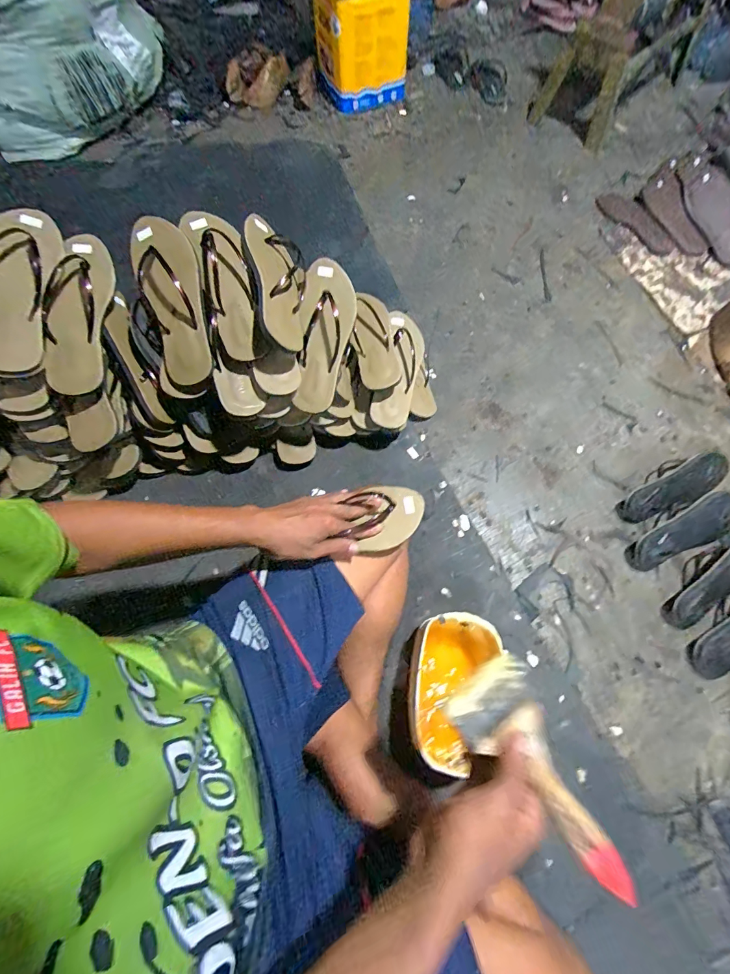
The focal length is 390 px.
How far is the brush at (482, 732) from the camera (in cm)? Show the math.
Opposite edges: (504, 651), (633, 907)
True size across the view ≈ 23.0 cm
Apparent size = √((633 − 504)² + (907 − 651)²) = 287 px
Distance = focal length × true size / apparent size = 390 × 23.0 / 287 = 31.3 cm
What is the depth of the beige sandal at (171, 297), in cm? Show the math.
Opposite edges: (151, 216), (194, 395)
True size across the view ≈ 27.5 cm
Apparent size = √((194 − 151)² + (395 − 216)²) = 184 px
Distance = focal length × true size / apparent size = 390 × 27.5 / 184 = 58.3 cm
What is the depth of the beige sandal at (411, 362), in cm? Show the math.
Opposite edges: (410, 318), (387, 431)
True size across the view ≈ 22.1 cm
Apparent size = √((410 − 387)² + (431 − 318)²) = 115 px
Distance = focal length × true size / apparent size = 390 × 22.1 / 115 = 74.9 cm
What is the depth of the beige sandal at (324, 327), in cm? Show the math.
Opposite edges: (334, 260), (312, 416)
True size across the view ≈ 26.1 cm
Apparent size = √((334 − 312)² + (416 − 260)²) = 158 px
Distance = focal length × true size / apparent size = 390 × 26.1 / 158 = 64.4 cm
